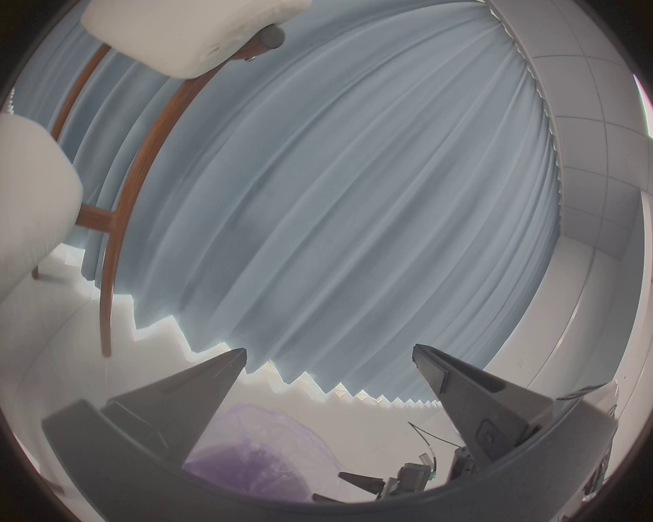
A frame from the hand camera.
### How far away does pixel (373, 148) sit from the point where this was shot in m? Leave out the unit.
0.464

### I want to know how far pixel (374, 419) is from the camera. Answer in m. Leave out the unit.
0.771

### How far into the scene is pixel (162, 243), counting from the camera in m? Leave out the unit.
0.314

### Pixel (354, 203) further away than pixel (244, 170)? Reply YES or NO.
YES.

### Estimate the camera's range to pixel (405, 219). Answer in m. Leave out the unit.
0.575

